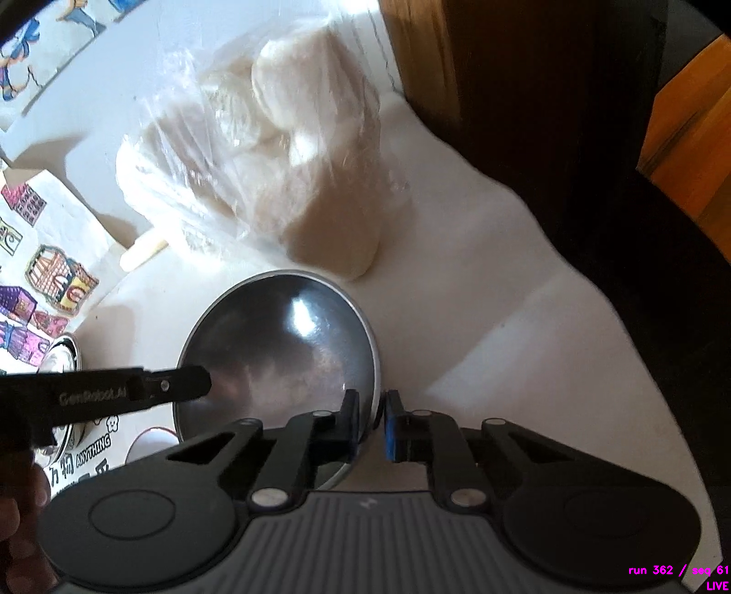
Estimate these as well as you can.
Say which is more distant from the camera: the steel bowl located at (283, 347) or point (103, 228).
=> It would be point (103, 228).
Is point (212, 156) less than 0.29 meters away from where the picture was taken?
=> yes
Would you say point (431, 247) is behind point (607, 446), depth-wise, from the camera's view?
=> yes
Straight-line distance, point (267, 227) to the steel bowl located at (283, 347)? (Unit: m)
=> That's roughly 0.066 meters.
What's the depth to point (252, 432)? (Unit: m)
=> It's about 0.082 meters away.
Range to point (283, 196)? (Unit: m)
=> About 0.174 meters.
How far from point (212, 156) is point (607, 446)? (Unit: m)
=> I get 0.292 meters.
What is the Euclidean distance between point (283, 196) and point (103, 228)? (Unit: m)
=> About 0.272 meters, straight-line.
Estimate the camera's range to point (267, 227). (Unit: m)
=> Looks like 0.174 meters.
